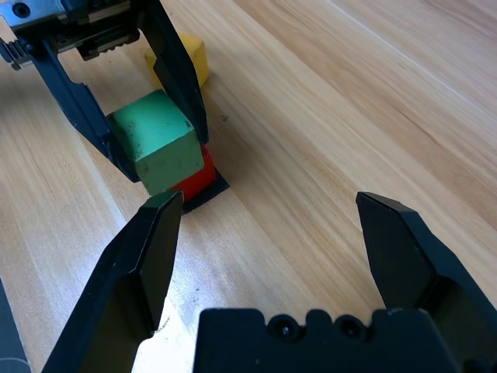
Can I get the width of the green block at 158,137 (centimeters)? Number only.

4.0

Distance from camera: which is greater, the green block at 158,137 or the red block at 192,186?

red block

